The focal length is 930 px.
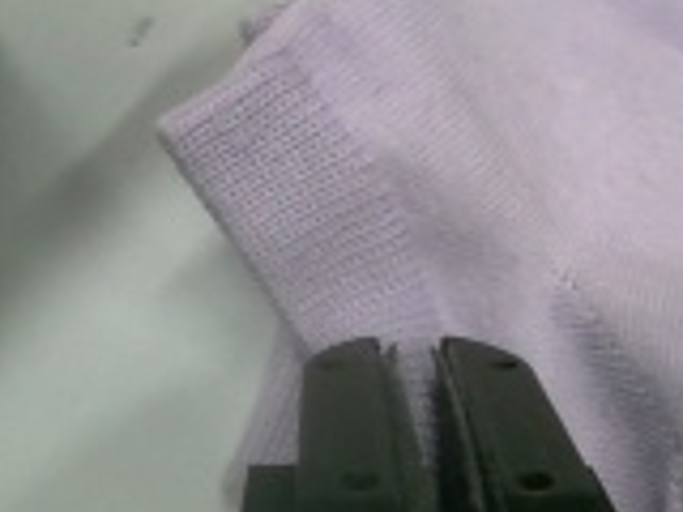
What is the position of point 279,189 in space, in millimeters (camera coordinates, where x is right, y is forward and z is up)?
(-6, 95, 6)

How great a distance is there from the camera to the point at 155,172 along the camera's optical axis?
4.85 inches

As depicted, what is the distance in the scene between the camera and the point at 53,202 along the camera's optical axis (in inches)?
4.71

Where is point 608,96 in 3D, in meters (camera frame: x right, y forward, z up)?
(0.031, 0.113, 0.019)

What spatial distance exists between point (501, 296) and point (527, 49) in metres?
0.032

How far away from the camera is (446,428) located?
0.086 meters

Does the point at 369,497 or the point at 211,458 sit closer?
the point at 369,497

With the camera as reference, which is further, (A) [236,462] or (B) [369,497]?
(A) [236,462]

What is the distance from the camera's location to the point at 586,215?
0.344 feet

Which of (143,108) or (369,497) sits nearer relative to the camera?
(369,497)

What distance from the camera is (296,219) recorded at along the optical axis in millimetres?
95

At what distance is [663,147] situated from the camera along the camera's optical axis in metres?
0.111

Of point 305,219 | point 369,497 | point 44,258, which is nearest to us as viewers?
point 369,497

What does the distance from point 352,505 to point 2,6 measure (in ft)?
0.305

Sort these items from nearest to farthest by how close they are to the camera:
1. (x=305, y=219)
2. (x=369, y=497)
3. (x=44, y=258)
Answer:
(x=369, y=497) < (x=305, y=219) < (x=44, y=258)

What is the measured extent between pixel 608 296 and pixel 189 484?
0.173ft

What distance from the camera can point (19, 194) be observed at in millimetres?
119

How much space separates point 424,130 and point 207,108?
23 millimetres

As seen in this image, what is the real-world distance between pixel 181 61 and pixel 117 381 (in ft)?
0.150

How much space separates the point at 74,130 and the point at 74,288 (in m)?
0.022

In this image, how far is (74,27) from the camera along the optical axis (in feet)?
0.425

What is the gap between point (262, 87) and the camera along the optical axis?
0.095 meters

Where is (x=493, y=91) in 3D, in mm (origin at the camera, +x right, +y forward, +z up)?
(17, 107, 18)
